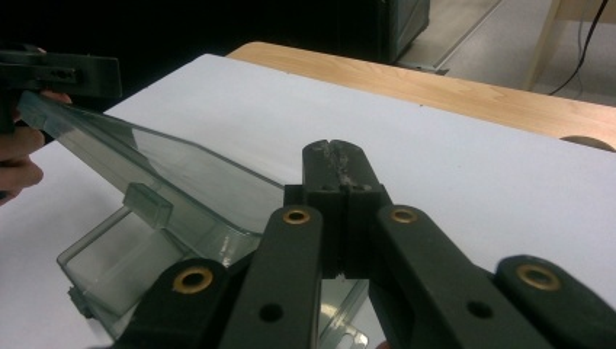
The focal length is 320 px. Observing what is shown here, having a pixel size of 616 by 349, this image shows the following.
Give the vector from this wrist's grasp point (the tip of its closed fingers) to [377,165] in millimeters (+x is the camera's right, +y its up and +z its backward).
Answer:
(57, 18, -185)

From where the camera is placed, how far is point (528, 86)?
4.251 feet

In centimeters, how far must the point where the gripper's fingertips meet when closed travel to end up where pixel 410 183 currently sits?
18.2

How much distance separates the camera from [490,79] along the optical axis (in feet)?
4.91

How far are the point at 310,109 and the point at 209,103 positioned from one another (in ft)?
0.49

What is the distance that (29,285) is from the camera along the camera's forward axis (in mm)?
270

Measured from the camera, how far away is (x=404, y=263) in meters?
0.06

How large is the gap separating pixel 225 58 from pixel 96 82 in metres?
0.37

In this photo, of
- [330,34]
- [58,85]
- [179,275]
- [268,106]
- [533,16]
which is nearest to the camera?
[179,275]

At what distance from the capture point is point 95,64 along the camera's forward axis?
0.606 ft

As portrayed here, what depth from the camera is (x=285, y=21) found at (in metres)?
1.29

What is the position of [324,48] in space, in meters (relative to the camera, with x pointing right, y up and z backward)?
(0.079, 0.554, -1.375)

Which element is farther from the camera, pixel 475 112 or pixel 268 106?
pixel 268 106

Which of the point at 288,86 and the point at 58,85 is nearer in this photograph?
the point at 58,85

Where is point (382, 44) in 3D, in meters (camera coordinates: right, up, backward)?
(0.343, 0.590, -1.415)

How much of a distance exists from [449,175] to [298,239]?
0.24m

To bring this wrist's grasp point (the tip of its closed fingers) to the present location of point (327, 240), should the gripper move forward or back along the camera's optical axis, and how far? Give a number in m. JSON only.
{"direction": "back", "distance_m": 0.025}

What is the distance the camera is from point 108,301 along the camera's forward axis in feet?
0.73

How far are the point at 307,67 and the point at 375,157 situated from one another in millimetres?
256

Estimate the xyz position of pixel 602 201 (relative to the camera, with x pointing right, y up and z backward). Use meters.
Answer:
(0.216, -0.019, -0.229)

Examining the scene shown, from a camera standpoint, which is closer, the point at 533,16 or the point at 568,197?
the point at 568,197

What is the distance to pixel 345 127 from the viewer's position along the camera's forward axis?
1.126 feet

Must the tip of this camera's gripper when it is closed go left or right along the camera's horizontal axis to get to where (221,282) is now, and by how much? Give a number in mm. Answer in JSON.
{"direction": "left", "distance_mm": 25}

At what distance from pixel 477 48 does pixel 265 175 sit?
1.86 metres

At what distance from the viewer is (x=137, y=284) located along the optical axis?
0.23 m

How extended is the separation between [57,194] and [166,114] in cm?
15.9

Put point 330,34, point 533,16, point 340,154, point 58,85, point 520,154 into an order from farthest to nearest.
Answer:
1. point 533,16
2. point 330,34
3. point 520,154
4. point 58,85
5. point 340,154
